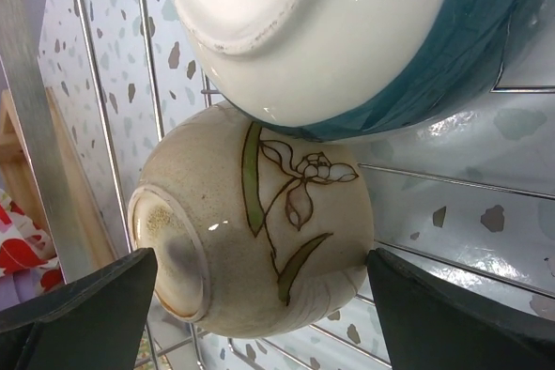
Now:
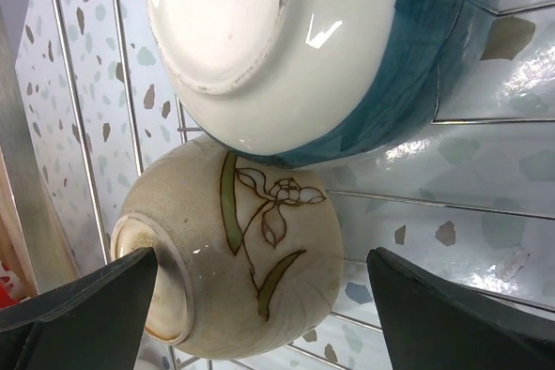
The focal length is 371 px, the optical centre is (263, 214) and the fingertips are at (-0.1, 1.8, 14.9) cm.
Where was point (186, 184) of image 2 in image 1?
[205, 156]
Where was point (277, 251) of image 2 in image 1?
[301, 233]
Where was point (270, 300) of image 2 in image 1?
[292, 285]
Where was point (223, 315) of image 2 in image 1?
[241, 298]
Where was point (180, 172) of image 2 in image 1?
[200, 141]
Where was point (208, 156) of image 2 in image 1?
[232, 123]
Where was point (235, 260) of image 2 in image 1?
[255, 242]
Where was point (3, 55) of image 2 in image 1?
[14, 7]
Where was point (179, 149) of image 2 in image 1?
[202, 114]
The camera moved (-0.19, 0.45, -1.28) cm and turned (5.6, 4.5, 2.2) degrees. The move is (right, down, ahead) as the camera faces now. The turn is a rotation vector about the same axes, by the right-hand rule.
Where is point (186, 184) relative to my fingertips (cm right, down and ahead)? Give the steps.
Match in image 1: (205, 156)
Lens distortion: small
Without the rotation = (205, 156) rotated by (-5.6, -4.5, -2.2) degrees = (174, 195)
Parallax in x = 174 - 186 = -12 px
Pixels from centre = 174 - 263 = -89 px
Depth = (focal length * move right - pixels from centre * move ahead) / parallax = (371 * (-0.19) - (-89) * (-1.28)) / (-12) = (-70.49 - 113.92) / (-12) = -184.41 / (-12) = 15.4 cm
Right of the camera = (x - centre x) * depth / focal length = (186 - 263) * 15.4 / 371 = -3.2 cm
Down from the camera = (y - centre y) * depth / focal length = (184 - 214) * 15.4 / 371 = -1.2 cm
From the fingertips = (right, down, depth) - fingertips = (-3.2, -1.2, 15.4) - (-0.1, 1.8, 14.9) = (-3.1, -3.0, 0.5) cm
Between the fingers? no
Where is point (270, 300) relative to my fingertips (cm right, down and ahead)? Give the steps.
Match in image 1: (292, 285)
Lens distortion: small
Without the rotation = (292, 285) rotated by (-5.6, -4.5, -2.2) degrees = (267, 322)
Parallax in y = 322 - 300 = 22 px
Pixels from centre = 322 - 214 = 108 px
Depth = (focal length * move down - pixels from centre * move ahead) / parallax = (371 * 0.45 - 108 * (-1.28)) / 22 = (166.95 - (-138.24)) / 22 = 305.19 / 22 = 13.9 cm
Right of the camera = (x - centre x) * depth / focal length = (270 - 263) * 13.9 / 371 = 0.3 cm
Down from the camera = (y - centre y) * depth / focal length = (300 - 214) * 13.9 / 371 = 3.2 cm
From the fingertips = (right, down, depth) - fingertips = (0.3, 3.2, 13.9) - (-0.1, 1.8, 14.9) = (0.4, 1.4, -1.0) cm
Between the fingers? yes
